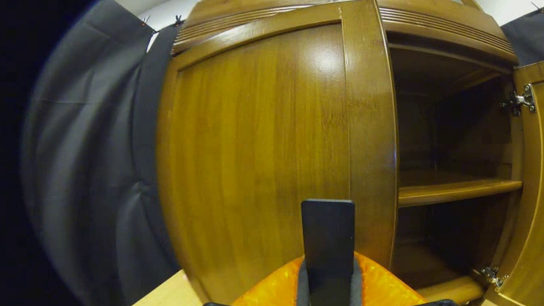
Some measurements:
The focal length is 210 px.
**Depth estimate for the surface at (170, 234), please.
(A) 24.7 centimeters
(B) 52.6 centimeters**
(A) 24.7 centimeters

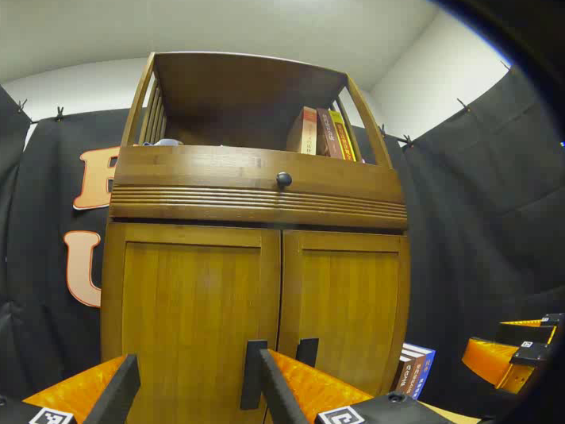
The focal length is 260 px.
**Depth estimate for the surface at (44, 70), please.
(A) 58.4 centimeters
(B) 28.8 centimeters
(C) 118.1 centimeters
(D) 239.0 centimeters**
(C) 118.1 centimeters

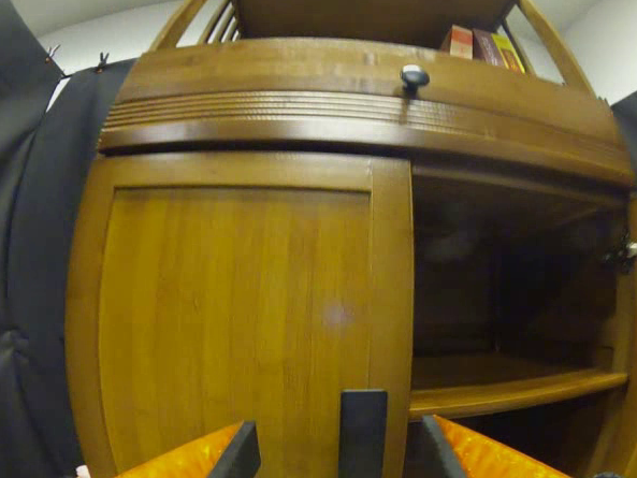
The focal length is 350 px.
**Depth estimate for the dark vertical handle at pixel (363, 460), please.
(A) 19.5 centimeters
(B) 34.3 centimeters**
(A) 19.5 centimeters

